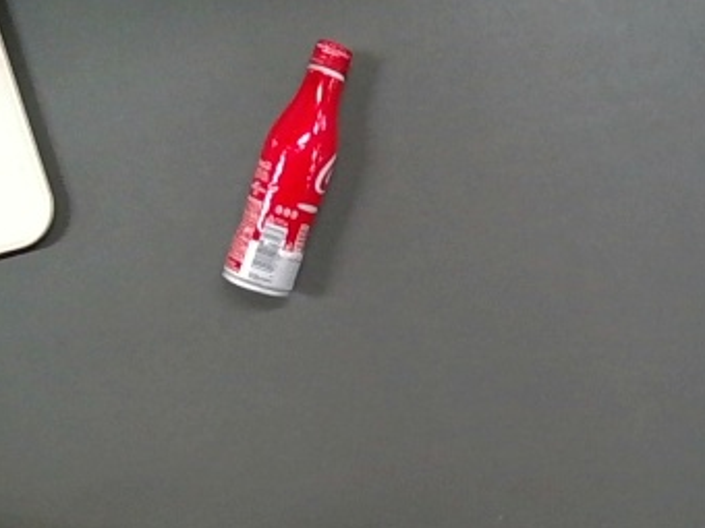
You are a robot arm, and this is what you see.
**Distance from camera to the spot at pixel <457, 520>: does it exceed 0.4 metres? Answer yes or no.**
Yes

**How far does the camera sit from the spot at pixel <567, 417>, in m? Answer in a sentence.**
The camera depth at the spot at pixel <567, 417> is 0.623 metres.

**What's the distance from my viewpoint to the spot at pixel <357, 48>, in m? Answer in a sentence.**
The spot at pixel <357, 48> appears at a camera distance of 0.634 metres.

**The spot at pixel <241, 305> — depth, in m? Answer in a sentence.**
Measured from the camera, the spot at pixel <241, 305> is 0.654 metres away.

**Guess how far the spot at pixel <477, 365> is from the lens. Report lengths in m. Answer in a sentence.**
Looking through the camera, the spot at pixel <477, 365> is about 0.631 metres away.

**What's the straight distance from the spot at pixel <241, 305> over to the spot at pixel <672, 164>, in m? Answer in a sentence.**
The real-world distance between the spot at pixel <241, 305> and the spot at pixel <672, 164> is approximately 0.357 metres.

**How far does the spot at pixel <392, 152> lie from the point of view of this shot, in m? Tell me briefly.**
The spot at pixel <392, 152> sits 0.634 metres from the camera.

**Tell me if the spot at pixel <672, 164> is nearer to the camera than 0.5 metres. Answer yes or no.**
No

